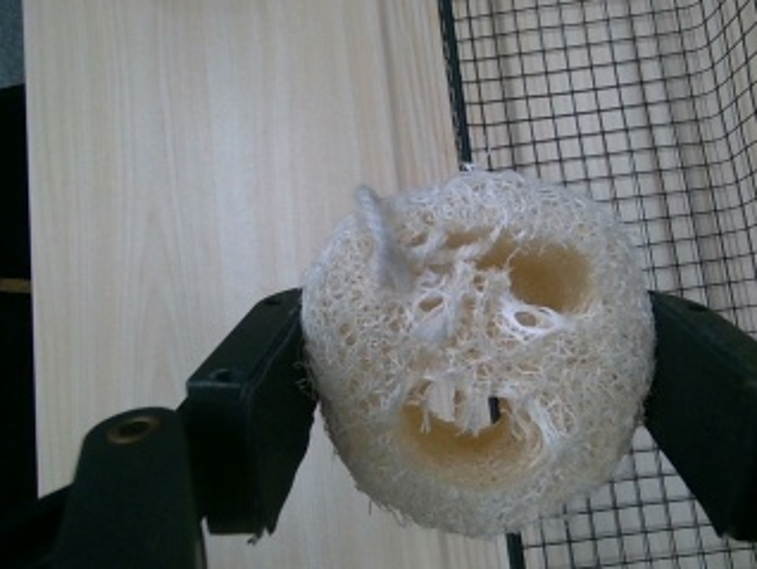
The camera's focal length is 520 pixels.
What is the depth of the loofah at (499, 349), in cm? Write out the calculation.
True size ≈ 5.4 cm
Endpoints: (314, 380), (650, 325)
Size in the image = √((650 − 314)² + (380 − 325)²) = 340 px
Depth = focal length × true size / size in the image = 520 × 5.4 / 340 = 8.3 cm
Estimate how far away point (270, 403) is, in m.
0.073
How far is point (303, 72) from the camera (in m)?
0.294
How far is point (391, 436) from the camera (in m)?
0.079
